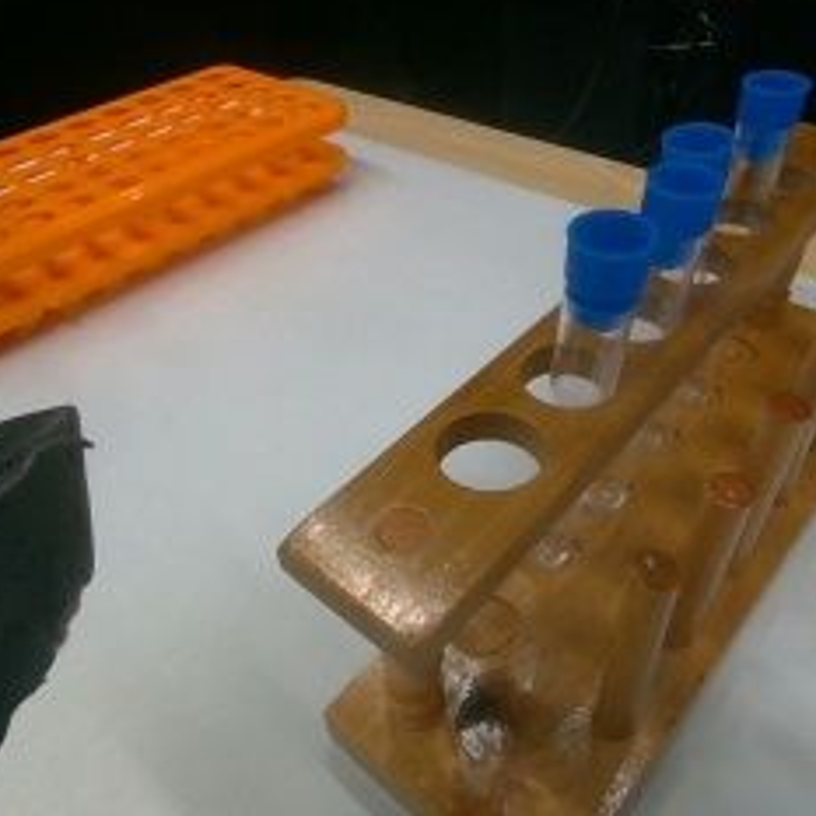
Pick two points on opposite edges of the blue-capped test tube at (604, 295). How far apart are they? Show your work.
Physical size ~ 4.2 cm
Opposite edges: (591, 405), (615, 210)
Size in pixels = sqrt((615 - 591)**2 + (405 - 210)**2) = 196 px
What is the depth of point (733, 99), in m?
1.89
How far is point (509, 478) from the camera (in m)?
0.26
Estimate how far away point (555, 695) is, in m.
0.19
